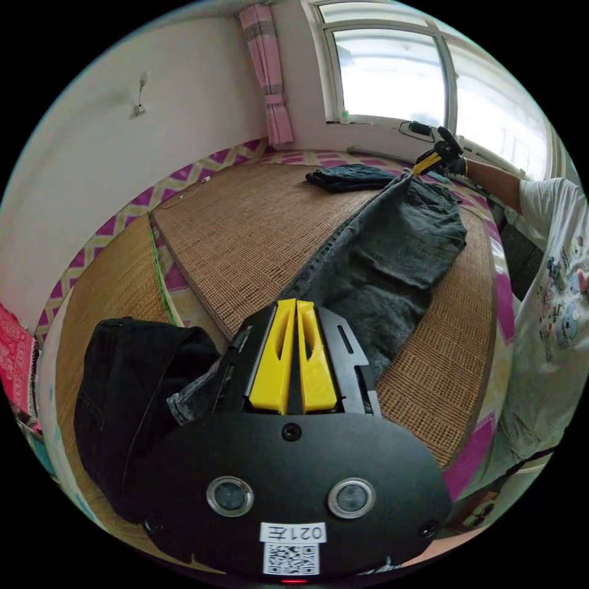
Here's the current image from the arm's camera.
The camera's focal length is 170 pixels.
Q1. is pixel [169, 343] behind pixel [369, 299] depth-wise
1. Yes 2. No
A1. 2

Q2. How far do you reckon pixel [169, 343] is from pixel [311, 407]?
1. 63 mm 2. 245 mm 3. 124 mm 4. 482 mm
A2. 2

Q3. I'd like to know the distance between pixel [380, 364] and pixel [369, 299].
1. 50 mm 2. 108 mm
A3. 2

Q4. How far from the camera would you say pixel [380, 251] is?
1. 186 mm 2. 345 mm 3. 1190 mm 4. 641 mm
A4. 2

